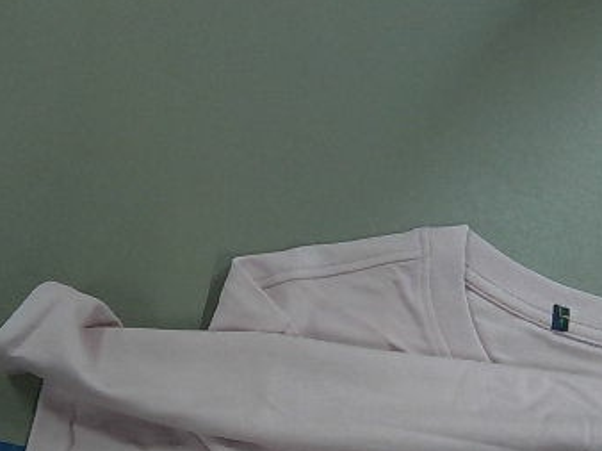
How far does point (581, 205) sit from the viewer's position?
405 millimetres

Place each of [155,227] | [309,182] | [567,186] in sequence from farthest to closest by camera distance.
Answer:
[567,186] → [309,182] → [155,227]

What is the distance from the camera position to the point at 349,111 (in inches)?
15.72

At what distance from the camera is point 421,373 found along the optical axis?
351mm

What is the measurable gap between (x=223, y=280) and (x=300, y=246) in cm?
3.7

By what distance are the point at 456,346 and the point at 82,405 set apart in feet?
0.529

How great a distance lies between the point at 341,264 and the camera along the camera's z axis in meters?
0.366

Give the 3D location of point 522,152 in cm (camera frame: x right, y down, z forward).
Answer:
(10.7, -3.5, 41.0)

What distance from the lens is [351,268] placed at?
366 mm

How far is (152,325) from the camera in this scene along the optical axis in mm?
340

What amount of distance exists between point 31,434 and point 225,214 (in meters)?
0.123

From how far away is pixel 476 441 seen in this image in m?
0.343

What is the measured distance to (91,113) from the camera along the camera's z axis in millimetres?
371

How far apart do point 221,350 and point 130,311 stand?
4.2cm

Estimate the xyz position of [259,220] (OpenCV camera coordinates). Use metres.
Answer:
(-0.019, -0.002, 0.368)

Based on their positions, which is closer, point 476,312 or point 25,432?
point 25,432

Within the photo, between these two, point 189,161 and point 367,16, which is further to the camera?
point 367,16

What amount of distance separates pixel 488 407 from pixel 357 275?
0.080 meters

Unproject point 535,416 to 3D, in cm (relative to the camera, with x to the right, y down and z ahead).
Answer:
(10.1, 8.2, 35.3)

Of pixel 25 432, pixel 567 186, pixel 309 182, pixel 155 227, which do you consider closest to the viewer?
pixel 25 432

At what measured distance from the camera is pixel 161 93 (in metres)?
0.382

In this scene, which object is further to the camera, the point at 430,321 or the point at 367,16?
the point at 367,16
